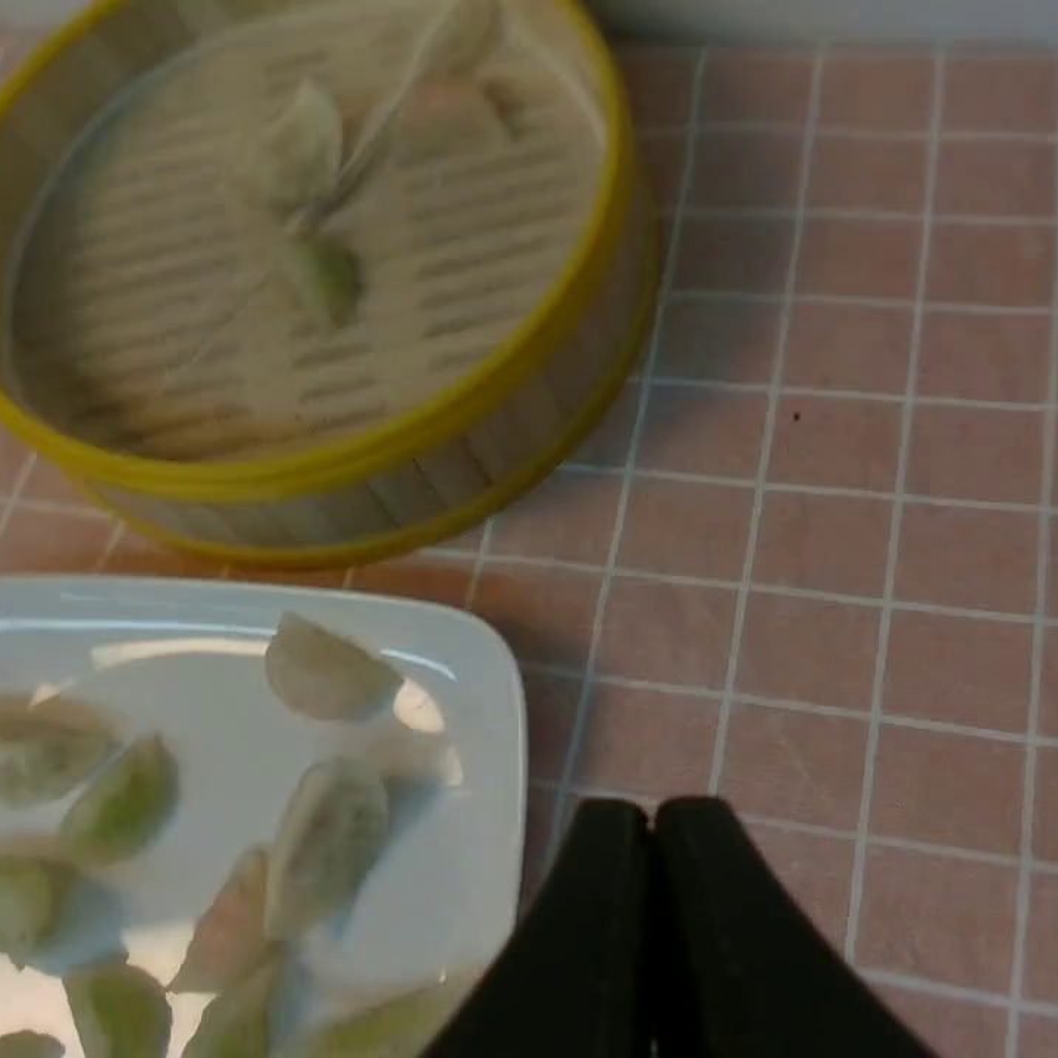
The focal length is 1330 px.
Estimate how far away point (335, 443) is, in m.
0.44
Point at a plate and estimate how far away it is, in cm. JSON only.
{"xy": [149, 648], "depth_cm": 48.4}
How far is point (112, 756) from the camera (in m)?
0.47
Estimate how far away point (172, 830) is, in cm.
45.8
